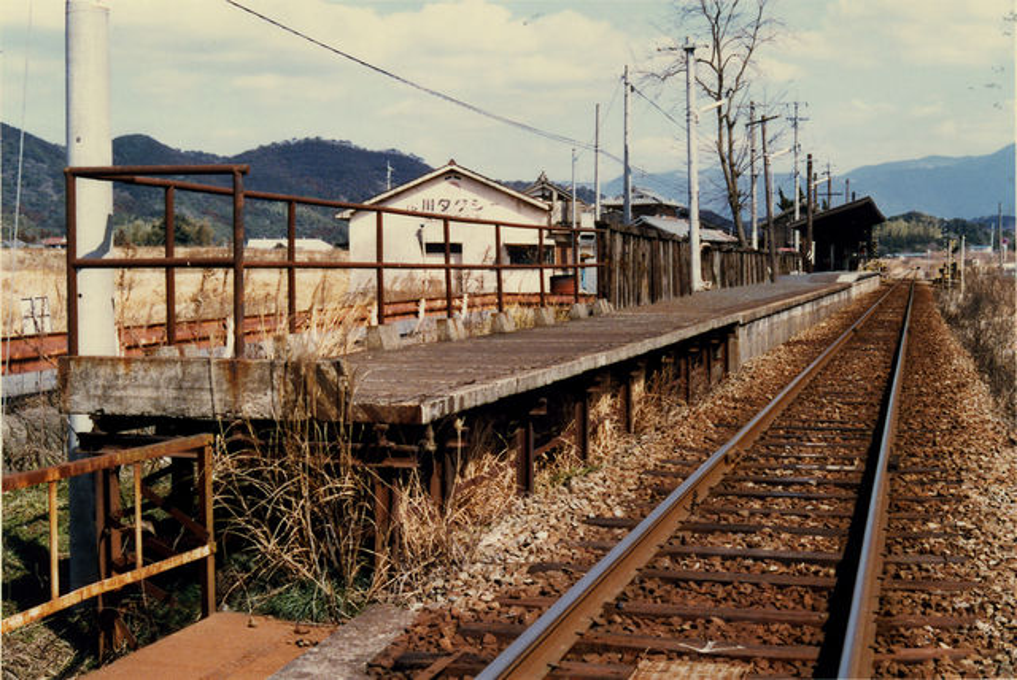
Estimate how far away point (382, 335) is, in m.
10.20
